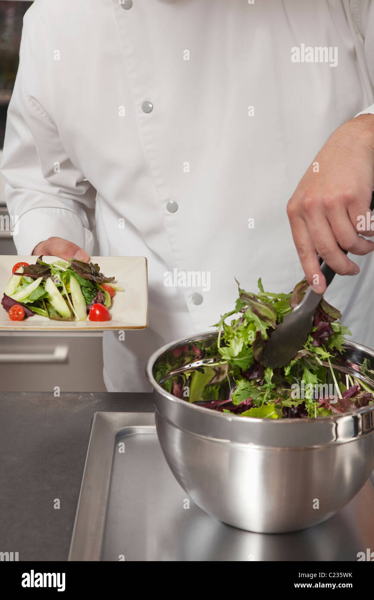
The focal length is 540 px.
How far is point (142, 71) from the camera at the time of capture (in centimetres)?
94

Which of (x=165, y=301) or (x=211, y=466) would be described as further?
(x=165, y=301)

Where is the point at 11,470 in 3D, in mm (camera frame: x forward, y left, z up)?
(675, 217, -212)

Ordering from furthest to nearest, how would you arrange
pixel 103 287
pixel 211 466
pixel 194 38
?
pixel 103 287 > pixel 194 38 > pixel 211 466

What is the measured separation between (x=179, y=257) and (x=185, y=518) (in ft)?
1.69

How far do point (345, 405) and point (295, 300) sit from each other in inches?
5.0

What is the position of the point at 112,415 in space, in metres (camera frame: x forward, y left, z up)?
(0.78, 0.11, -0.17)

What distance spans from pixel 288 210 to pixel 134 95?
1.52 feet

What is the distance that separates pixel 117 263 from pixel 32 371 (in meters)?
1.23

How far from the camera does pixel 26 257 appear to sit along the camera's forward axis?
114 centimetres

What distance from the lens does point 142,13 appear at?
92 centimetres

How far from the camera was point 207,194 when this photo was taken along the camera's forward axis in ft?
3.17

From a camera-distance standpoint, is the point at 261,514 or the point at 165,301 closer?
the point at 261,514

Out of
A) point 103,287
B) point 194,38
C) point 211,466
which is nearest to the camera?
point 211,466

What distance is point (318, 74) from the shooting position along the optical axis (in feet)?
3.11

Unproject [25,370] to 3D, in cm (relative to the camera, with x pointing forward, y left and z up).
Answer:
(216, 64, -28)

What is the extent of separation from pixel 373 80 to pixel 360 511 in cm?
78

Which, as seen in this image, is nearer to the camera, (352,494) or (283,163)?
(352,494)

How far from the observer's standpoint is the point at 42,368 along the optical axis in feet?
7.15

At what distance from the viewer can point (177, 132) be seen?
0.96 metres

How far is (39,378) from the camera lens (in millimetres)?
2186

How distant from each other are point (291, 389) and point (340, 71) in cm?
62

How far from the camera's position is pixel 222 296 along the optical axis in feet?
3.30
